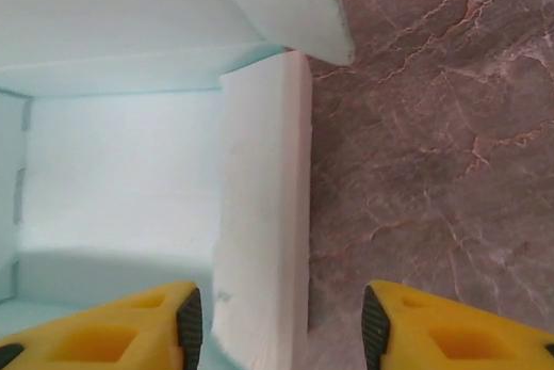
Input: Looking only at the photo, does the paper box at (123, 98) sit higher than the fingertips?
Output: Yes.
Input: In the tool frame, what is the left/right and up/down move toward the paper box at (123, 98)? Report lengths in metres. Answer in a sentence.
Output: That's 0.074 meters left and 0.006 meters up.
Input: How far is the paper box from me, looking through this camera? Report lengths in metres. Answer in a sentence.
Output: The depth is 0.194 meters.
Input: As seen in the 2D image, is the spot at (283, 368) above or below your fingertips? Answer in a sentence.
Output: The spot at (283, 368) appears below the fingertips in the 2D image.
